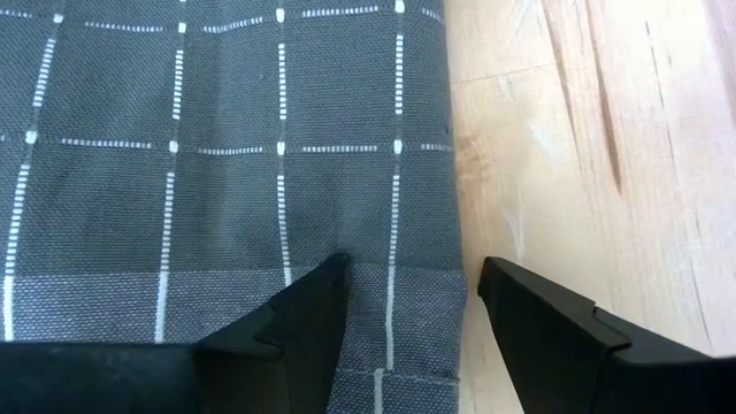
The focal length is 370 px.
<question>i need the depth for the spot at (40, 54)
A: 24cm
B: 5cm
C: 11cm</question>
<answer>C</answer>
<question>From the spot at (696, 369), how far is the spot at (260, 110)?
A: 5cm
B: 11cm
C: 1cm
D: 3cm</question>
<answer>B</answer>
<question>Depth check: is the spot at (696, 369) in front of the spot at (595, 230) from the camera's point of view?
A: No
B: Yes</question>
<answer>B</answer>
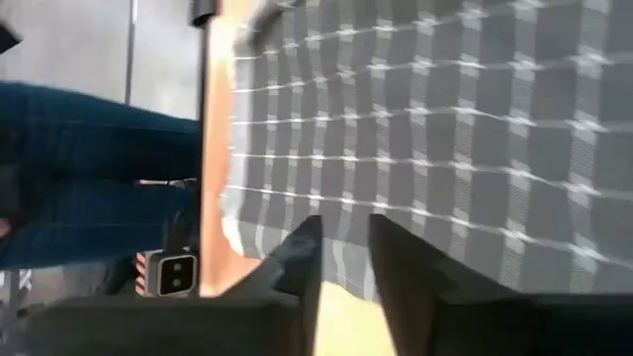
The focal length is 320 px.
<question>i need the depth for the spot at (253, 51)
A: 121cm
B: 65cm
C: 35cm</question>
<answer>C</answer>
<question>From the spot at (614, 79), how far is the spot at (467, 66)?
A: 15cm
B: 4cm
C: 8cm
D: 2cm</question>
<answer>C</answer>
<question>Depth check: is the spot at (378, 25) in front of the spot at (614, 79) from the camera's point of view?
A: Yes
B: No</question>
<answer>B</answer>
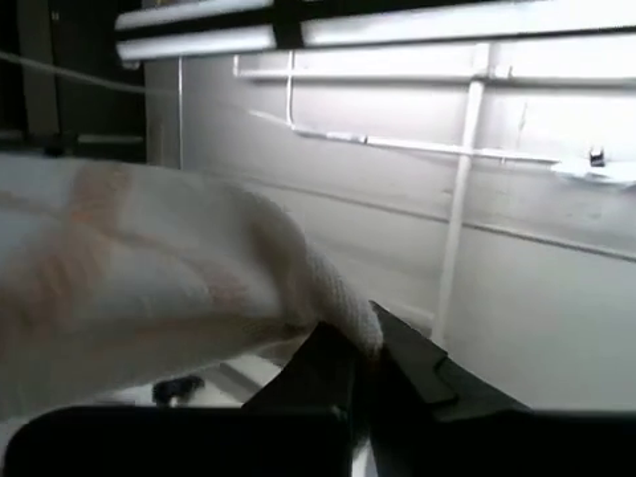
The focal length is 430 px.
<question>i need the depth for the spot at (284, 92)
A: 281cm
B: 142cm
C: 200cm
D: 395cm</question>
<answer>C</answer>
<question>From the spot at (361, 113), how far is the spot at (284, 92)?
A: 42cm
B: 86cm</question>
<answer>A</answer>
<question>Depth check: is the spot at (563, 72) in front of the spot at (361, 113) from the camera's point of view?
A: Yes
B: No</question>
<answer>A</answer>
